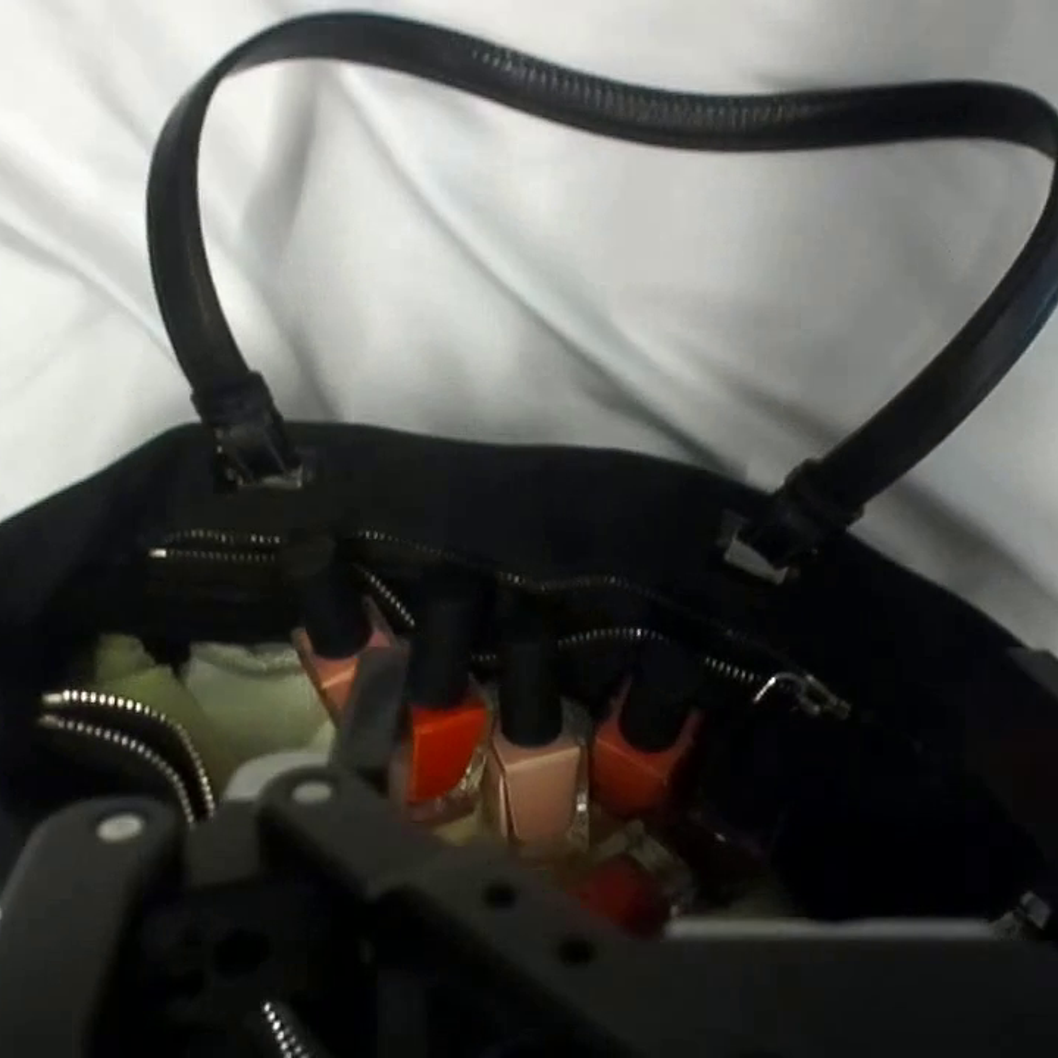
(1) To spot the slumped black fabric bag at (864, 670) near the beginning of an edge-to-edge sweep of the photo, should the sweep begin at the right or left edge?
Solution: Right
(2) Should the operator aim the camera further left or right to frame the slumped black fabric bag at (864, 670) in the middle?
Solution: Right
